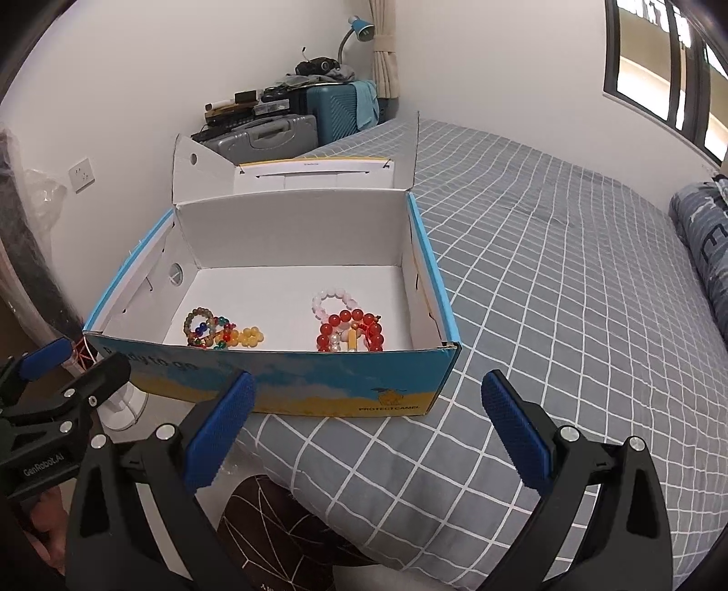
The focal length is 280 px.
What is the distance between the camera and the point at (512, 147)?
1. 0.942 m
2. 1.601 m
1
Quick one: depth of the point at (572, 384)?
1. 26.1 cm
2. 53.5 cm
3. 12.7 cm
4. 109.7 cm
1
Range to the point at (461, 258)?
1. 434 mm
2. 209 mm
1
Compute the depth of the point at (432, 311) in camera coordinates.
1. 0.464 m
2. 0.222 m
2
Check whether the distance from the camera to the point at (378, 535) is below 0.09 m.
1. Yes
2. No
2
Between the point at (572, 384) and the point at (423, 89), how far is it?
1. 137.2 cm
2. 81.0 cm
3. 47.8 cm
1
